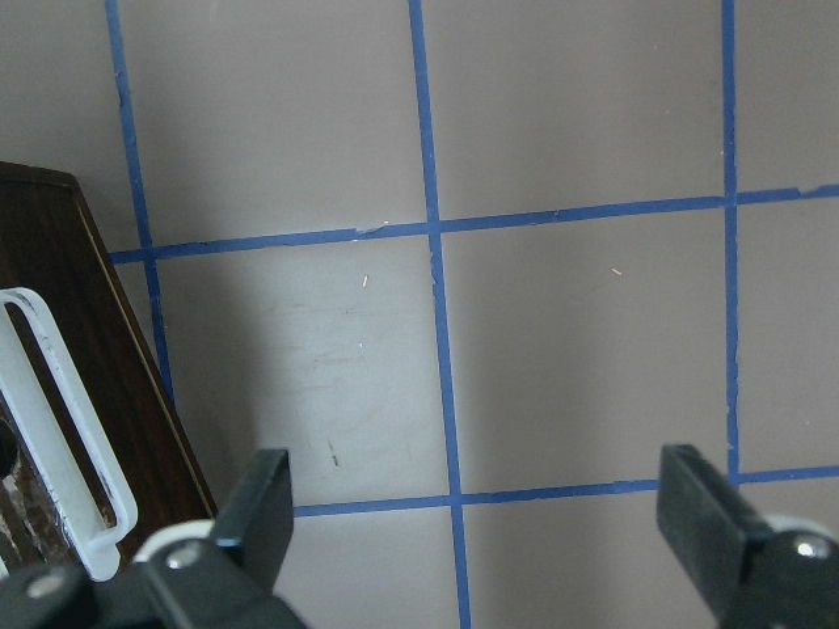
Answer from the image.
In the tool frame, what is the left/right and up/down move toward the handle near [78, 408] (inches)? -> Left: 8.6 in, down: 2.2 in
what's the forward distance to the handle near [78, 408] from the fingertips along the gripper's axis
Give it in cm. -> 18.0 cm
